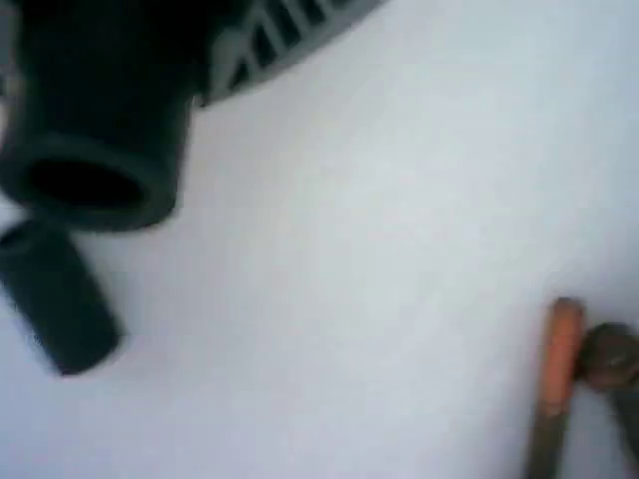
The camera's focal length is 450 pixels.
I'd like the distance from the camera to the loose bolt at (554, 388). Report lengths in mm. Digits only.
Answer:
197
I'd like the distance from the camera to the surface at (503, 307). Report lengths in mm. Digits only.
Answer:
222
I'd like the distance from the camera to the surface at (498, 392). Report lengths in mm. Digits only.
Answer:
206
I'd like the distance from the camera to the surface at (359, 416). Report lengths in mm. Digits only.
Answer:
206
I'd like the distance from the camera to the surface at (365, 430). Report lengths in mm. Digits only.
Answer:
203
